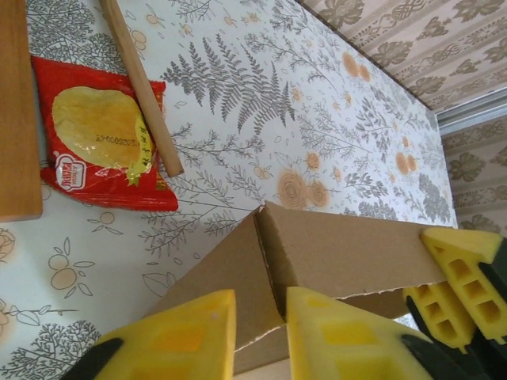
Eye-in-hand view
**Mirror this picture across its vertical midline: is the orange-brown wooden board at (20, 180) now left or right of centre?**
right

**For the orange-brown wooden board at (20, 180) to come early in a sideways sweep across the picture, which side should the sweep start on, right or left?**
left

